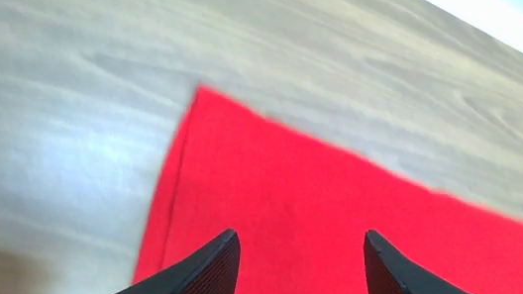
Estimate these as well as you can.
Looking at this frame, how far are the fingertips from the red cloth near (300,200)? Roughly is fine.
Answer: 15 cm.
